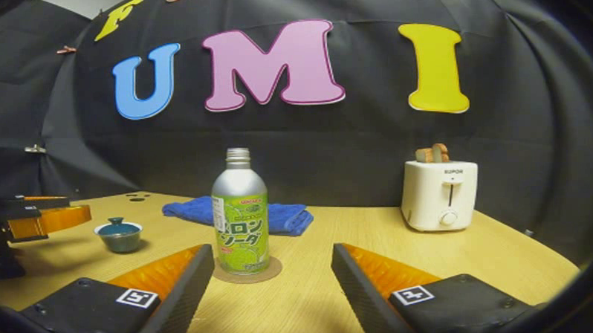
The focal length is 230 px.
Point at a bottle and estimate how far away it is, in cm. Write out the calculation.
Pixel: (241, 216)
Edges: (213, 212), (266, 210)
Apparent size = √((266 - 213)² + (212 - 210)²) = 53 px
True size ≈ 5.8 cm
Depth = focal length × true size / apparent size = 230 × 5.8 / 53 = 25.2 cm
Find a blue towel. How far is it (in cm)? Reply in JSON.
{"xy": [290, 218], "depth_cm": 38.7}
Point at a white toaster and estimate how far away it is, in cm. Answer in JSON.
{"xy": [438, 195], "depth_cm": 29.6}
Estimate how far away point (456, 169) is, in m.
0.285
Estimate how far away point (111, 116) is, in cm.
60.6
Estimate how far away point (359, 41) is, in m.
0.399
